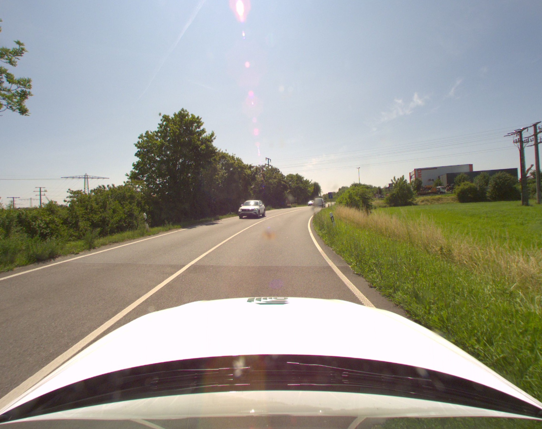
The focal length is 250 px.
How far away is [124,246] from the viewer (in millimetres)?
8805

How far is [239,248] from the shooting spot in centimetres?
853

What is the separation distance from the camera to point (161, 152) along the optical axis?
2133cm

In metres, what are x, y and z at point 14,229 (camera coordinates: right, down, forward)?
(-8.41, 0.48, 7.99)

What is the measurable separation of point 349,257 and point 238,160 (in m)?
28.2

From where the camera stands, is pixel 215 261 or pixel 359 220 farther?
pixel 359 220

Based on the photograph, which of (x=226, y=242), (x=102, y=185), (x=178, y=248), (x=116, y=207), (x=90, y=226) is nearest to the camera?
(x=178, y=248)

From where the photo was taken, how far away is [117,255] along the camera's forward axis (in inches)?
288

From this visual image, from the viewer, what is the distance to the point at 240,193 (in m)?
33.7

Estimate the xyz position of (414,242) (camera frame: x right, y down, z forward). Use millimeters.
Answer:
(3854, 729, 6938)

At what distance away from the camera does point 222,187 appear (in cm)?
2865

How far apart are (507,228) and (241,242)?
1953 centimetres

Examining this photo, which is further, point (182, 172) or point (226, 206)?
point (226, 206)

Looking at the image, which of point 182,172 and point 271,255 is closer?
point 271,255

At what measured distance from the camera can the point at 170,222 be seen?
16700 mm

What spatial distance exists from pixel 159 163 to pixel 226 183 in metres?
12.3

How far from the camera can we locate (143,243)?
31.2ft

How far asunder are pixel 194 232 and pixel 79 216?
16.0 ft

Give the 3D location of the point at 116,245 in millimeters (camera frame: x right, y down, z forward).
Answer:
(-5643, 1091, 9015)

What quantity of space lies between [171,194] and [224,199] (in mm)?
12010

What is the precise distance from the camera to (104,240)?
30.9ft

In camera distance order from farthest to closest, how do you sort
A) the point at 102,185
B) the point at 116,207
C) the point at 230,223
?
the point at 230,223
the point at 102,185
the point at 116,207

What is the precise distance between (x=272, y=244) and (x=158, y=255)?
12.8ft
